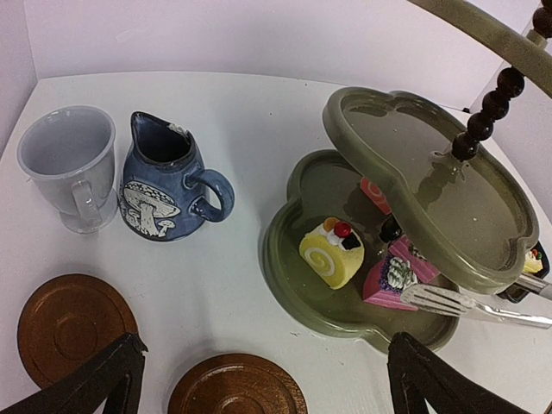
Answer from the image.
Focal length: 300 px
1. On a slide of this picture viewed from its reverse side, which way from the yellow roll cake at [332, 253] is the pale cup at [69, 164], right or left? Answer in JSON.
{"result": "right"}
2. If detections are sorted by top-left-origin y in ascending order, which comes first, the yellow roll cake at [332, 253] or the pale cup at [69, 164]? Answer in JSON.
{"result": "the pale cup"}
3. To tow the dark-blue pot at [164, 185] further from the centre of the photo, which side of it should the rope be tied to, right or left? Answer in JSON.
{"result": "left"}
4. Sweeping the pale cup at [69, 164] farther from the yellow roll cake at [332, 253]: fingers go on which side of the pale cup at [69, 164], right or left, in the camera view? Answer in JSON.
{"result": "right"}
